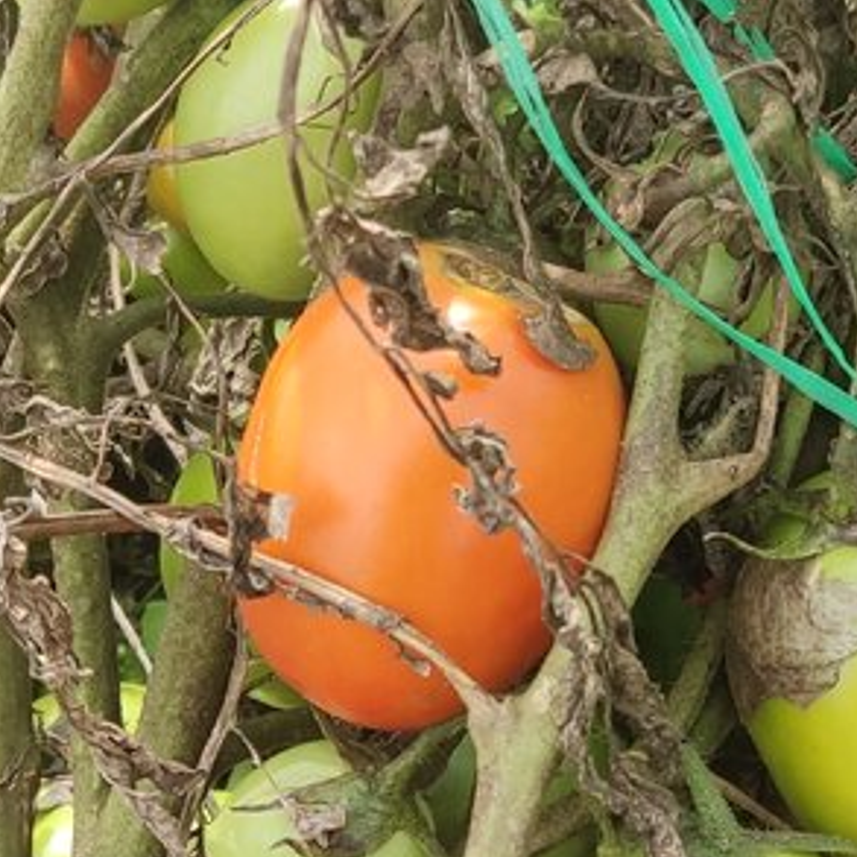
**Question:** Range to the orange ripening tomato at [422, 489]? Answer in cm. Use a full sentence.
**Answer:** The distance from the camera to the orange ripening tomato at [422, 489] is 45.9 cm.

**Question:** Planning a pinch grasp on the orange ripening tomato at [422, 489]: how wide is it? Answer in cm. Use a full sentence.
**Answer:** The breadth of the orange ripening tomato at [422, 489] is about 5.6 cm.

